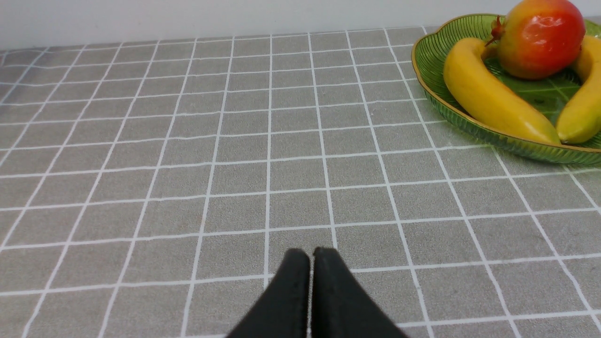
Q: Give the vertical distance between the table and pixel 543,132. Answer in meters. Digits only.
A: 0.025
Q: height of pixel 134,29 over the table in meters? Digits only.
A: 0.017
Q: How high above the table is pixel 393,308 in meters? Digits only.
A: 0.000
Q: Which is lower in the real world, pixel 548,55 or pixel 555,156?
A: pixel 555,156
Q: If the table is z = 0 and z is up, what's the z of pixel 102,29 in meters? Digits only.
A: 0.020
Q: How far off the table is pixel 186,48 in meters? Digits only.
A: 0.000
